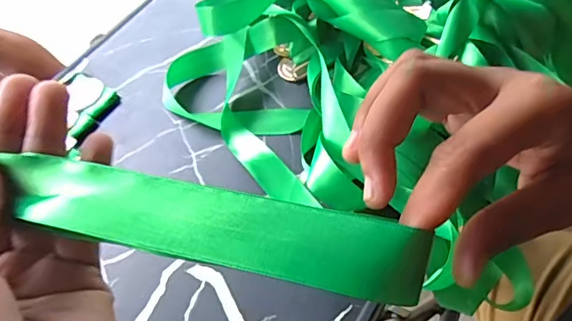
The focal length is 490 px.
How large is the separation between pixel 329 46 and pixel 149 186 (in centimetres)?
28.6

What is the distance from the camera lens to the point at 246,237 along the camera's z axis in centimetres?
17.5

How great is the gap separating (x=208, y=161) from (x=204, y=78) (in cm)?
9.4

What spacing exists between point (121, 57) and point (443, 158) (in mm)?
437

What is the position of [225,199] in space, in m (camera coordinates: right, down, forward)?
(-0.019, 0.013, 0.184)

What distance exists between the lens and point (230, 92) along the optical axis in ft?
1.50

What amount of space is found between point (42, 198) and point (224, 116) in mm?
243

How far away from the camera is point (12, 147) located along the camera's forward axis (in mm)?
222

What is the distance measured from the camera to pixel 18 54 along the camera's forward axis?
1256 millimetres

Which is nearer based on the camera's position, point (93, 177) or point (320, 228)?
point (320, 228)

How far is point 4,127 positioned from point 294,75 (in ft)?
0.86

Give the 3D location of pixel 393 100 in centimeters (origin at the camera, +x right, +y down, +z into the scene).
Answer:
(3.9, -2.2, 17.1)

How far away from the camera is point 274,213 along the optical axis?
176 millimetres

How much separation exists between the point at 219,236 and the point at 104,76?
38.3 cm

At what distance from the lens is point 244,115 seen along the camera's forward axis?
44.4cm

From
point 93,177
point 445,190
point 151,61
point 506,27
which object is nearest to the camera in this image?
point 445,190

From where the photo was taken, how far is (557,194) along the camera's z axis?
17.4 centimetres

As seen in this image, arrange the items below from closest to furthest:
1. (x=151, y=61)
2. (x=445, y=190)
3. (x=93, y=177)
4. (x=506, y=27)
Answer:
(x=445, y=190) < (x=93, y=177) < (x=506, y=27) < (x=151, y=61)

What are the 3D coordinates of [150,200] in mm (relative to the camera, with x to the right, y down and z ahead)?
(-46, 14, 195)

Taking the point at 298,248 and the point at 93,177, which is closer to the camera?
the point at 298,248

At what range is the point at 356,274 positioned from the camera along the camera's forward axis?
161 millimetres

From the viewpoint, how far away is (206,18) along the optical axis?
42.0cm

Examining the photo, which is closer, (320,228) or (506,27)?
(320,228)
